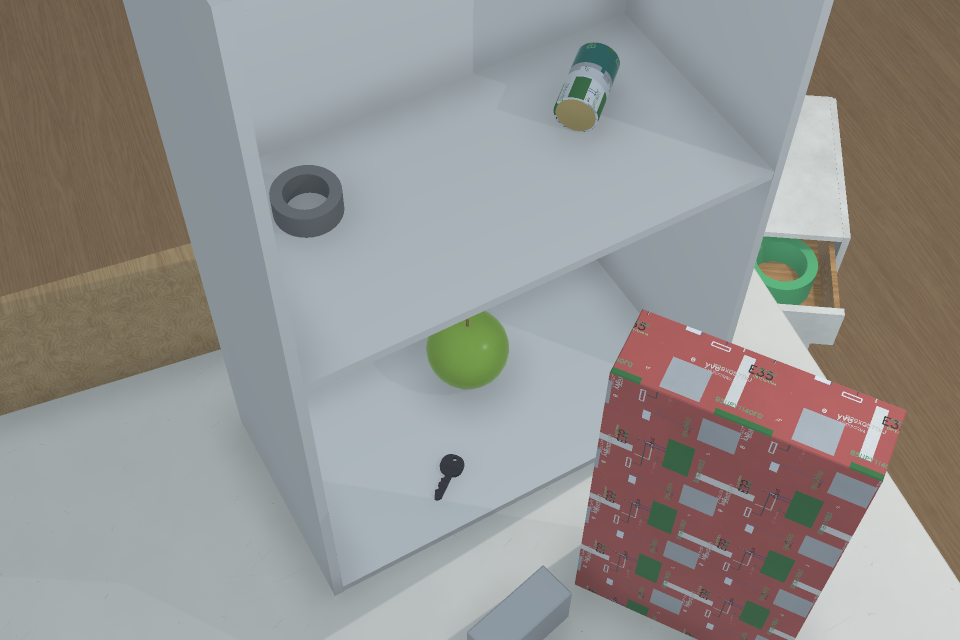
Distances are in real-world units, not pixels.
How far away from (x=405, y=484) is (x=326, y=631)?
0.467ft

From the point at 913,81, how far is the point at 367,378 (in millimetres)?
1954

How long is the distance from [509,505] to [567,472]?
5.9 centimetres

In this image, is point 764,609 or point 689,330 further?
point 764,609

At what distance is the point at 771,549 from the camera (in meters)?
0.85

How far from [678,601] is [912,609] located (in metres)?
0.21

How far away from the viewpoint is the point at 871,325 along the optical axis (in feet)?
7.63

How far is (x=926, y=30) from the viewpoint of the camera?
2.80 metres

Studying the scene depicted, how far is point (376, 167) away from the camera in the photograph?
0.89 meters

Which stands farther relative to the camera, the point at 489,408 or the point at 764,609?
the point at 489,408

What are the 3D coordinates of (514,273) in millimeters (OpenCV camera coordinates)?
(23, -31, 835)

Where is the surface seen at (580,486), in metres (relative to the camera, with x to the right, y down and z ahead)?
(0.087, 0.144, 1.092)

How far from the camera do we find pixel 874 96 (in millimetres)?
2677

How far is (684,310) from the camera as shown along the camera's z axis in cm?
110.5

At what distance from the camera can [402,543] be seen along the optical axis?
1050mm

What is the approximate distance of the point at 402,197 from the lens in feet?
2.86

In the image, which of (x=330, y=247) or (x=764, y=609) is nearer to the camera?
(x=330, y=247)
